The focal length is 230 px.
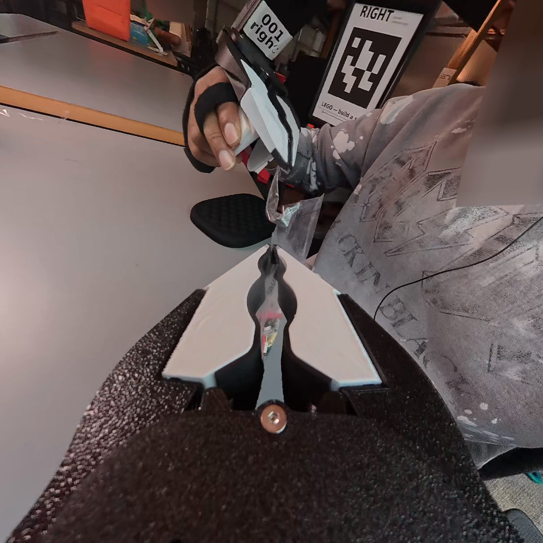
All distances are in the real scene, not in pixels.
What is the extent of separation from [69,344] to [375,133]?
480 mm

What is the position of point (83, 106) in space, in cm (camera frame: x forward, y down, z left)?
(50.3, -36.5, 41.6)

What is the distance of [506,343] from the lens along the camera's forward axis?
19.9cm

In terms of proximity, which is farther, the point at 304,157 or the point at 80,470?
the point at 304,157

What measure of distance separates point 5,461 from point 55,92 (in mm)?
706

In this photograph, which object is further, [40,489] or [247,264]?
[40,489]

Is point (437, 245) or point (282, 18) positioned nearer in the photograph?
point (282, 18)

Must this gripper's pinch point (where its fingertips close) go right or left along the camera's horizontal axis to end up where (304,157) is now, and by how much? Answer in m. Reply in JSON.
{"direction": "right", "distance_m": 0.065}

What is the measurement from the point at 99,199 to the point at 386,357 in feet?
1.416

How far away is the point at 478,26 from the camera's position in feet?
11.811

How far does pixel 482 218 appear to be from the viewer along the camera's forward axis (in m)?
0.228

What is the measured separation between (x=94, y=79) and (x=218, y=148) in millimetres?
818

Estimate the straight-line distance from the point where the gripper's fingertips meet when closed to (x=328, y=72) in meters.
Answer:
0.817

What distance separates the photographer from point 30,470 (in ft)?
0.472

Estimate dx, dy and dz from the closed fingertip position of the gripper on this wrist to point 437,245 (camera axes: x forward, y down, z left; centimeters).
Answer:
(9.9, -1.5, -18.3)

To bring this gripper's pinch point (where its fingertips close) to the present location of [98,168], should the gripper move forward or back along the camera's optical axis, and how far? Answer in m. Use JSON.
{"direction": "forward", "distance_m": 0.257}

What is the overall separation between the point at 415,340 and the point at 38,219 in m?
0.476

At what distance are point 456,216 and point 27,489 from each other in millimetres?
410

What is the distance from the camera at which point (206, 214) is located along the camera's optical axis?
1.263 feet

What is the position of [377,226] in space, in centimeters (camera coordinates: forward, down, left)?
(31.5, -6.2, -14.7)

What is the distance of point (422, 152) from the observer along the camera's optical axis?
299 millimetres

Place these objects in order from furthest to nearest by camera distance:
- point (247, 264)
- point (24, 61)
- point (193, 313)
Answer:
point (24, 61), point (247, 264), point (193, 313)

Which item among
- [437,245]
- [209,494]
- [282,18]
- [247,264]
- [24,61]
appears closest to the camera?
[209,494]

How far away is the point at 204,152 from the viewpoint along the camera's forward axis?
0.790ft

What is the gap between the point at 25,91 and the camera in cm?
46.1

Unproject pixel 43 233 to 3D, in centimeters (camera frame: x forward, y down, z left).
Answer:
(27.3, -4.5, 27.4)

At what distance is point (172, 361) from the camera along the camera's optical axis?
2.67 inches
